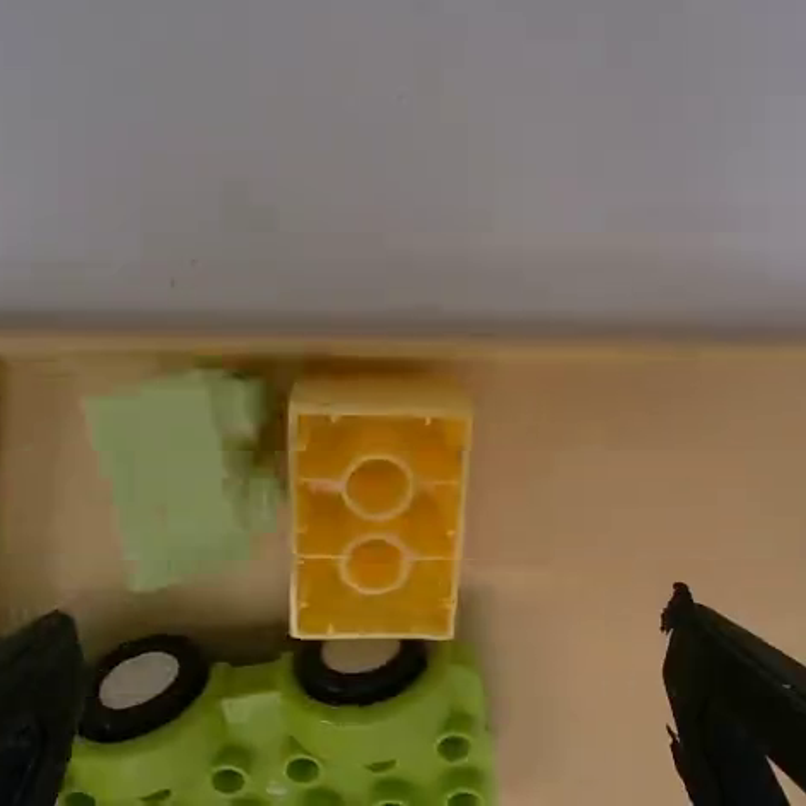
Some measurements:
[request] Estimate the offset from the camera to the green car in inches, expressed along x right, y down, z forward.
[reply] -0.5, 2.8, 5.4
